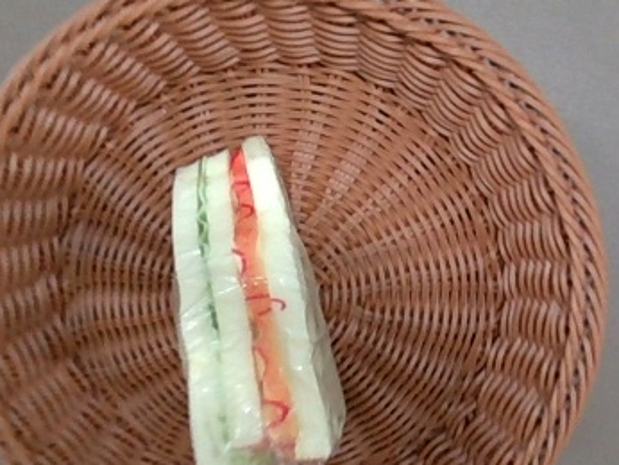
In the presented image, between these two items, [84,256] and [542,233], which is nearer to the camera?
[542,233]

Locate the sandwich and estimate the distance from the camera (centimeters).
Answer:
(251, 322), 26.0 centimeters

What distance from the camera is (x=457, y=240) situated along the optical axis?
0.336 metres

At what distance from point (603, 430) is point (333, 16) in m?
0.252

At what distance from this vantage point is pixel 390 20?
280 mm

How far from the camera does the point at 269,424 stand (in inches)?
9.44

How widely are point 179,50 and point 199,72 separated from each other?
0.018m

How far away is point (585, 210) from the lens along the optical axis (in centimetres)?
28.6

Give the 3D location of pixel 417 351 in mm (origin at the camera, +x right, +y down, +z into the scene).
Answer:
(54, 60, 343)

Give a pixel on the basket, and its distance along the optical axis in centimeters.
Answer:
(56, 145), 32.2 centimeters

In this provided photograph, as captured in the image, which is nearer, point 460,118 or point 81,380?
point 460,118

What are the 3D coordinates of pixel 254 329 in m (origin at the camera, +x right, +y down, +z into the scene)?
(-0.020, 0.037, 0.259)

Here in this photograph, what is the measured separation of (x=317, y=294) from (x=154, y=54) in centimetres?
12.8

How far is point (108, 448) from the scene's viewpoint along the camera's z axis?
349mm

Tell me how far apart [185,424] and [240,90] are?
17.0 centimetres

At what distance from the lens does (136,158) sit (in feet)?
1.113

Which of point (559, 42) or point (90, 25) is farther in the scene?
point (559, 42)

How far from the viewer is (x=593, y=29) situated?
0.332 m

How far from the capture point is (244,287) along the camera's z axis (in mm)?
270
